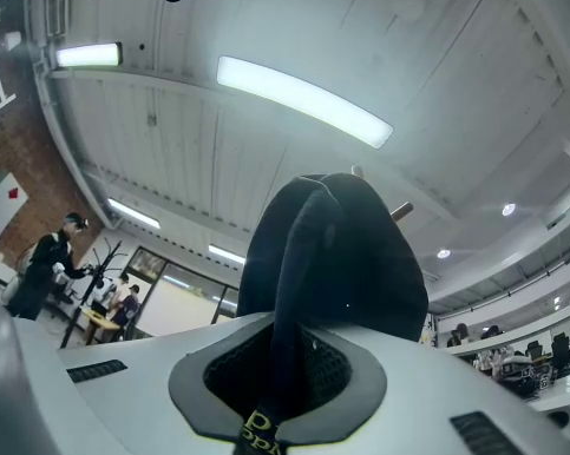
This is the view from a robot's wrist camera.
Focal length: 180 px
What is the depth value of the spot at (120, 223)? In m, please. That's 3.555 metres.
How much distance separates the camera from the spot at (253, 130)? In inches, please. The depth is 56.7 inches.
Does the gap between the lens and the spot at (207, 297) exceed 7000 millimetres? No.
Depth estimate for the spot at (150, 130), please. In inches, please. Depth: 62.8 inches.
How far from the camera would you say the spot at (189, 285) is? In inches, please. 145.2 inches, roughly.
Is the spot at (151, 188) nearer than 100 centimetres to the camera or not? No.
